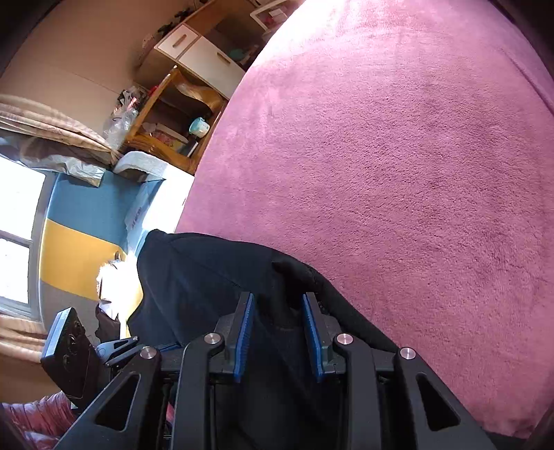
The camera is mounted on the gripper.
Please identify which of the pale teal cup located at (199, 126) and pixel (337, 146) is nearest the camera.
=> pixel (337, 146)
How far back from the lens is pixel (173, 194) in millimeters? Roughly is fine. Number only.
=> 725
Work out how far pixel (354, 110) is from the camera's viewpoint. Use millimeters. Roughly is fine. Number only.
=> 156
Along the viewing direction, how far away is pixel (115, 219) in millimeters? Roughly is fine. Number only.
=> 969
Compute the depth of pixel (441, 355) in camera coordinates. Use millimeters. Roughly is fine. Number only.
=> 80
Between pixel (269, 362) and pixel (248, 115), which is nearer the lens?
=> pixel (269, 362)
What's the as-the-crow-flies distance from the pale teal cup located at (199, 126) to pixel (115, 219) in millimeters? Roughly is fine. Number only.
=> 715
